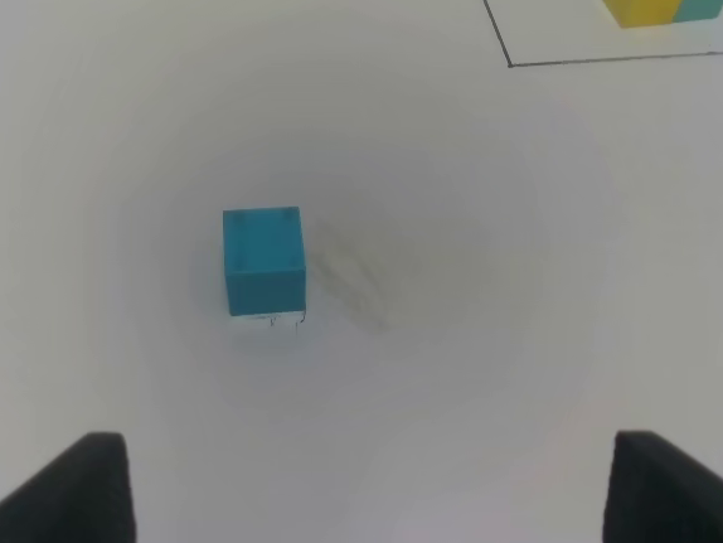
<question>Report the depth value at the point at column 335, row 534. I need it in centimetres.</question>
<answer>About 33.4 cm.</answer>
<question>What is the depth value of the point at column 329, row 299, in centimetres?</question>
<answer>About 39.9 cm.</answer>
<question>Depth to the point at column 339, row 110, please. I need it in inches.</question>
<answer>About 18.7 in.</answer>
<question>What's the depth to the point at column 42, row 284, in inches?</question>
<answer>About 15.5 in.</answer>
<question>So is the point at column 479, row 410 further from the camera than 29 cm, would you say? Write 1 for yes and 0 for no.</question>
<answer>1</answer>
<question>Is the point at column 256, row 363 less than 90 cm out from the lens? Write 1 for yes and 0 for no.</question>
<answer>1</answer>
